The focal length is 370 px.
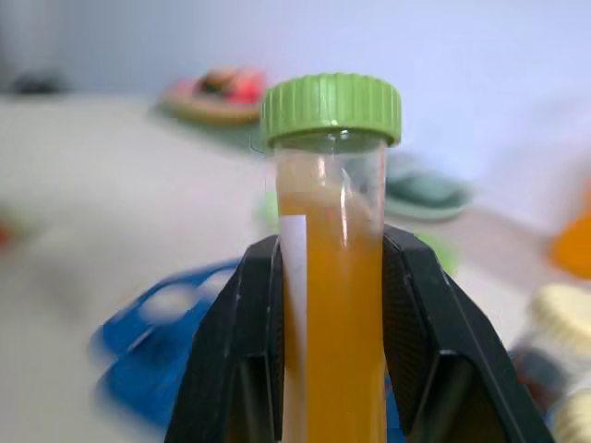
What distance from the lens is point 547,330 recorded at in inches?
6.32

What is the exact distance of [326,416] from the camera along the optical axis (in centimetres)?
8.1

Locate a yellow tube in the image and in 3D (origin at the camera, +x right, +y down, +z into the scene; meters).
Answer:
(330, 305), at (0.008, 0.018, 0.078)

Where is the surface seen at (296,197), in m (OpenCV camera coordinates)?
(0.001, -0.005, 0.080)

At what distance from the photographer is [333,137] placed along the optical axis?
0.076 m

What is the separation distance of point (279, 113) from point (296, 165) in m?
0.012

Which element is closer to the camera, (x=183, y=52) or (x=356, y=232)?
(x=356, y=232)

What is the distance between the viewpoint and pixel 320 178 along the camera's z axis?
7.7 cm

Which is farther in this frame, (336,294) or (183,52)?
(183,52)

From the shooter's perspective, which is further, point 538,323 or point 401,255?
point 538,323

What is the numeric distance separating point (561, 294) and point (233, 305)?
16.8cm

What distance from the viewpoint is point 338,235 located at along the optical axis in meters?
0.078

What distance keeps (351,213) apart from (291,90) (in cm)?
2.8

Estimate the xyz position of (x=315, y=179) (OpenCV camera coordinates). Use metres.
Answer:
(0.005, -0.009, 0.077)

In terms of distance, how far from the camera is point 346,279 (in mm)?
78

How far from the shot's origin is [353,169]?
7.7 cm

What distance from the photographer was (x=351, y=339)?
0.079m
